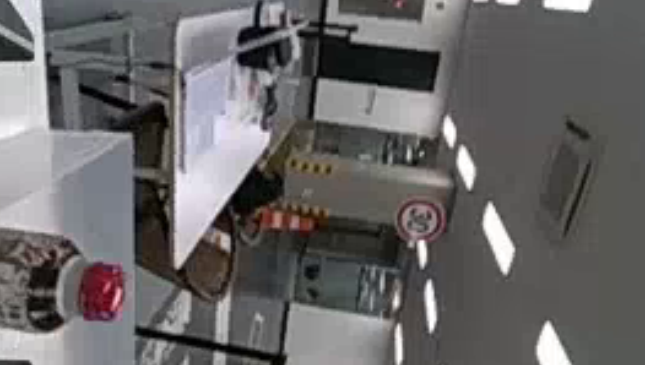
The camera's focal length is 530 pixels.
Measured point to point, the bottle located at [3, 280] and the bin located at [99, 182] are 17 cm apart.
The bottle located at [3, 280] appears at a camera distance of 30 cm.
The distance from the camera to pixel [521, 47] comes out to 634 cm.
Relative to the camera, pixel [349, 302] sits at a depth of 1220 cm.
The depth of the bin located at [99, 182] is 46 cm.
The camera is separated from pixel [621, 278] by 328 cm.
